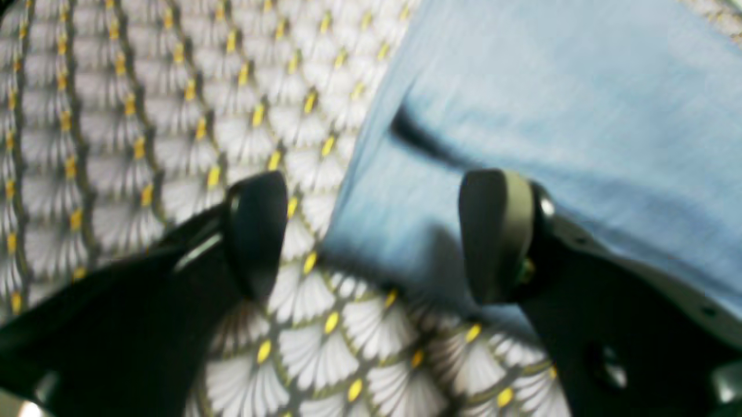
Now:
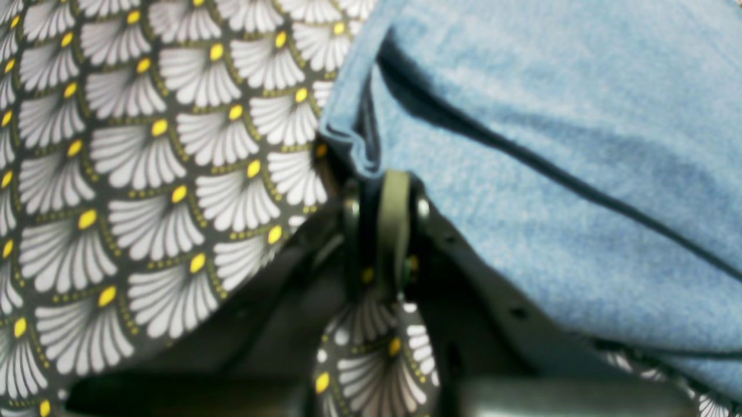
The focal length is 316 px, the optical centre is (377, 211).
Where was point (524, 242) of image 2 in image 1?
hidden
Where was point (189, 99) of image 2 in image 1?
[234, 148]
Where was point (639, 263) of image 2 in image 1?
hidden
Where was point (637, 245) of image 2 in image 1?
hidden
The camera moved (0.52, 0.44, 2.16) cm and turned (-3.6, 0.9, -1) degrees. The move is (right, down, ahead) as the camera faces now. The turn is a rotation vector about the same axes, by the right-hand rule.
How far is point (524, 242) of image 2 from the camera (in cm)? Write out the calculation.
Match in image 1: hidden, so can't triangulate
Depth ≈ 12.2 cm
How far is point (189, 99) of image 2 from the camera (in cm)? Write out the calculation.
Match in image 1: (234, 148)
Lens distortion: small
Without the rotation = (234, 148) rotated by (3.6, -0.9, 1) degrees = (227, 124)
Disparity in x = 227 − 189 = 38 px
Pixels from centre = 227 − 377 = -150 px
Depth = (focal length × move right − pixels from centre × move ahead) / disparity = (316 × 0.52 − (-150) × 2.16) / 38 = (164.32 − (-324)) / 38 = 488.32 / 38 = 12.9 cm
